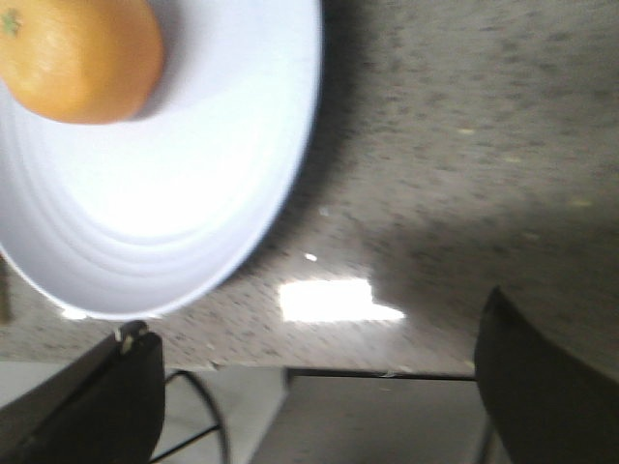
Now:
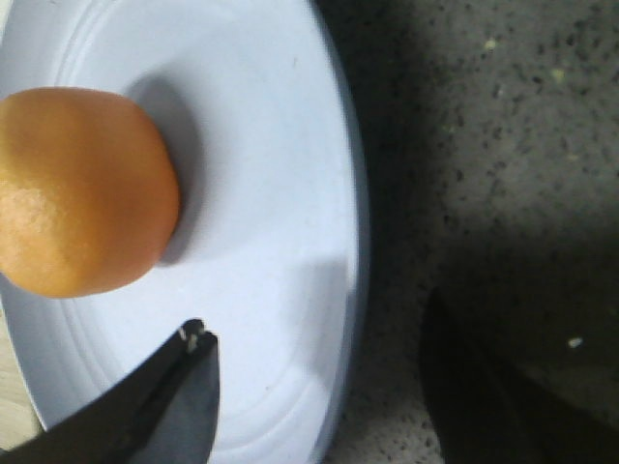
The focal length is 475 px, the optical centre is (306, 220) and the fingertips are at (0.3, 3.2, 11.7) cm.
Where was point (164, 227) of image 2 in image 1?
[152, 75]
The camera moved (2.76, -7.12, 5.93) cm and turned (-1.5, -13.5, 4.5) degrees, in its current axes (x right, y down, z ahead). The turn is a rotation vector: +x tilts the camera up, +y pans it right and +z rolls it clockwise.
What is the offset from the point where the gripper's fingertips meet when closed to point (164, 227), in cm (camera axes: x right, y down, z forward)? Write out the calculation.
In image 1: (152, 75)
Lens distortion: small
Without the rotation = (152, 75) rotated by (1.5, 13.5, -4.5) degrees = (257, 76)
Shift in y = 76 - 227 = -151 px
Pixels from centre = 76 - 220 = -144 px
Depth = (focal length · move down - pixels from centre · move ahead) / shift = (475 · (-7.12) - (-144) · 5.93) / (-151) = (-3382 - (-853.92)) / (-151) = -2528.08 / (-151) = 16.7 cm
Right of the camera = (x - centre x) · depth / focal length = (164 - 306) · 16.7 / 475 = -5.0 cm
Down from the camera = (y - centre y) · depth / focal length = (227 - 220) · 16.7 / 475 = 0.2 cm
From the fingertips = (right, down, depth) - fingertips = (-5.0, 0.2, 16.7) - (0.3, 3.2, 11.7) = (-5.3, -3.0, 5.0) cm
Between the fingers? no
